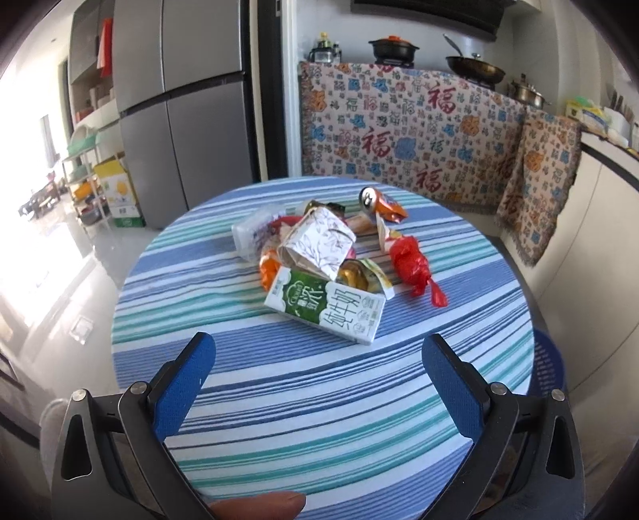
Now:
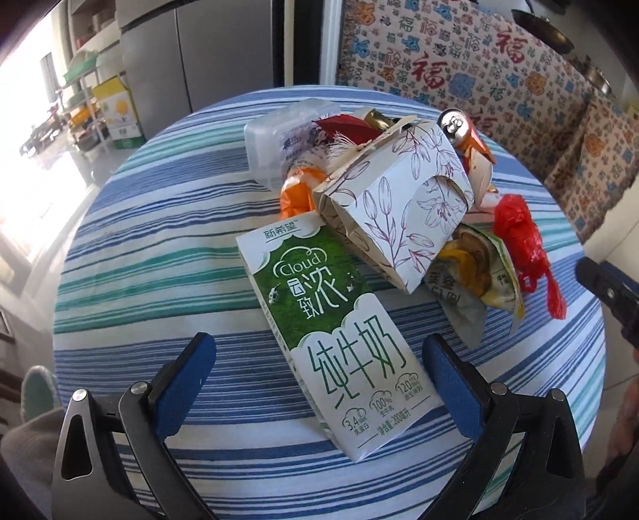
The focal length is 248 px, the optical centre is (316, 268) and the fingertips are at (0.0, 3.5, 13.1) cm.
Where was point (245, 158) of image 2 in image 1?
[233, 243]
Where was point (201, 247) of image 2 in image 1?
[215, 293]
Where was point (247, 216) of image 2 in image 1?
[238, 276]
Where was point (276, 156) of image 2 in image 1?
[250, 242]
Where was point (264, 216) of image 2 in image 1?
[248, 275]
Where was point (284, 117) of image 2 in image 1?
[252, 218]
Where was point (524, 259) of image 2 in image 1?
[406, 274]
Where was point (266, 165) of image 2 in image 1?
[245, 247]
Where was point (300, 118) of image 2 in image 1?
[261, 219]
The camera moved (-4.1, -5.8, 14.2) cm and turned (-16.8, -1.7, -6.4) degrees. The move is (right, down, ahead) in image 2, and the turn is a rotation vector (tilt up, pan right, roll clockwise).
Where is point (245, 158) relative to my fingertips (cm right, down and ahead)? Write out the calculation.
Match in image 1: (233, 243)
Lens distortion: too large to triangulate
Depth by eye ~ 25.2 cm
Right of the camera ~ -8.0 cm
Down from the camera ~ -12.3 cm
Offset = (right, down, depth) - fingertips = (-8.0, -12.3, 25.2) - (0.0, 3.5, 13.1) = (-8.0, -15.8, 12.1) cm
Between the fingers? no
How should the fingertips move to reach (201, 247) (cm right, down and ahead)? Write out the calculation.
Match in image 1: (215, 293)
Lens distortion: too large to triangulate
Depth by eye ~ 18.4 cm
Right of the camera ~ -9.2 cm
Down from the camera ~ -1.7 cm
Offset = (right, down, depth) - fingertips = (-9.2, -1.7, 18.4) - (0.0, 3.5, 13.1) = (-9.2, -5.2, 5.3) cm
Between the fingers? no
